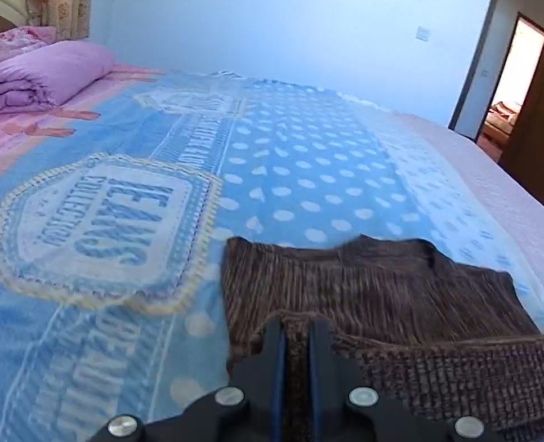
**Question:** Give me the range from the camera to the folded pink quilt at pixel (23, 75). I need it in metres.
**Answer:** ~0.665 metres

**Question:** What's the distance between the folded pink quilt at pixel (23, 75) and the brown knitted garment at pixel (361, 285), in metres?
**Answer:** ~0.926 metres

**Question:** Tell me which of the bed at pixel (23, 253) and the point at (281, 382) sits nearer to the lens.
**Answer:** the point at (281, 382)

